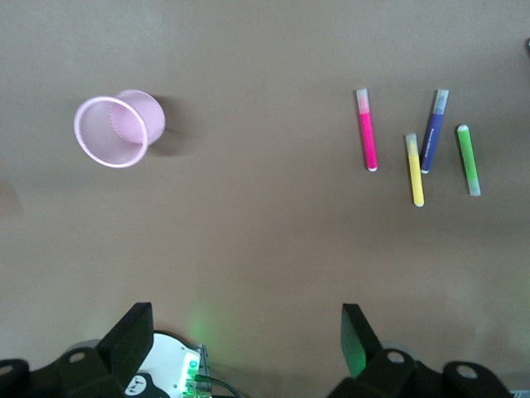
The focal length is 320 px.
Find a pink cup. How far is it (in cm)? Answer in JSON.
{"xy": [117, 128], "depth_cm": 48.9}
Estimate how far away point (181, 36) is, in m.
0.442
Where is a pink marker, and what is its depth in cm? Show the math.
Location: (365, 116)
Opposite edges: (361, 89), (373, 171)
Apparent size = √((373 − 361)² + (171 − 89)²) = 83 px
Actual size ≈ 13.1 cm
Distance from the camera = focal length × actual size / apparent size = 320 × 13.1 / 83 = 50.5 cm
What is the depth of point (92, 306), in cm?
64.5
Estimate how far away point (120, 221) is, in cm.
56.5
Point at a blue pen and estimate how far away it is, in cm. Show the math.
Location: (436, 118)
Opposite edges: (422, 172), (443, 90)
Apparent size = √((443 − 422)² + (172 − 90)²) = 85 px
Actual size ≈ 13.0 cm
Distance from the camera = focal length × actual size / apparent size = 320 × 13.0 / 85 = 48.9 cm
